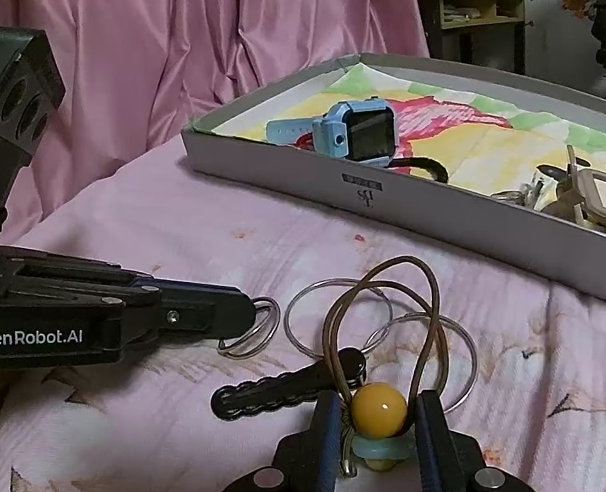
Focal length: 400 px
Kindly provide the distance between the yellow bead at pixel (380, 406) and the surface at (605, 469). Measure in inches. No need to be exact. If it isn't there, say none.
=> 3 inches
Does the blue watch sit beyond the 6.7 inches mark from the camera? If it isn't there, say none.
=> yes
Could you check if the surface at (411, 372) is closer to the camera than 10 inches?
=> yes
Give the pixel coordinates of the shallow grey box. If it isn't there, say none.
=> (499, 230)
